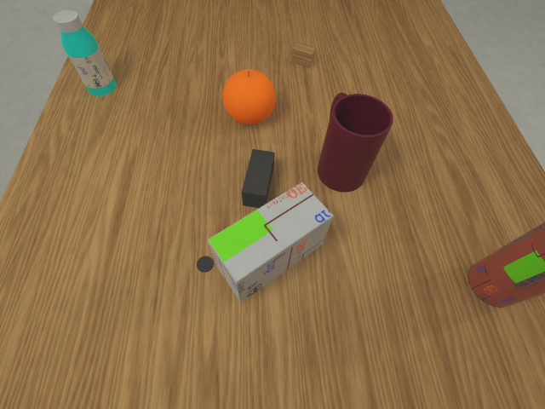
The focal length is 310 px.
Please report the distance between the lens and the coin seen at (x=204, y=264). Reply in plain English.
Relative to the camera, the coin seen at (x=204, y=264) sits at a depth of 35.3 cm.
Measure the block seen at (x=258, y=178) to the coin seen at (x=204, y=264), straight line. Reply in plain English.
The distance of the block seen at (x=258, y=178) from the coin seen at (x=204, y=264) is about 11.9 cm.
Please verify whether the lens is less than 10 cm from the box seen at (x=270, y=240).
No.
What's the distance to the mug seen at (x=349, y=147) from the camera position? Reply in plain English.
The camera sees the mug seen at (x=349, y=147) at a depth of 34.1 cm.
In this picture, how far from the camera is the spot at (x=249, y=118)? Reply in plain English.
In this image, the depth of the spot at (x=249, y=118) is roughly 43.3 cm.
Q: distance between the box seen at (x=270, y=240) and the mug seen at (x=349, y=147)? Reply in plain English.
The distance of the box seen at (x=270, y=240) from the mug seen at (x=349, y=147) is about 13.8 cm.
How far away from the viewer does the block seen at (x=258, y=178) sit? Reply in plain English.
In this image, the depth of the block seen at (x=258, y=178) is roughly 38.0 cm.
